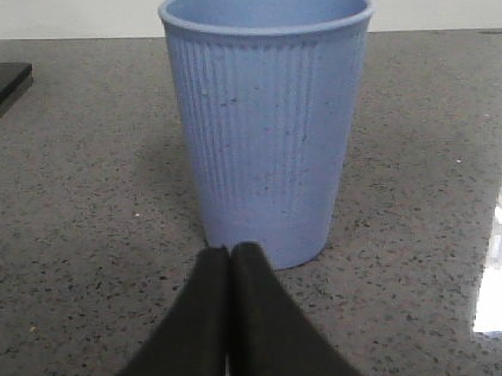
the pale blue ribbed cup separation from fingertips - 9.3 cm
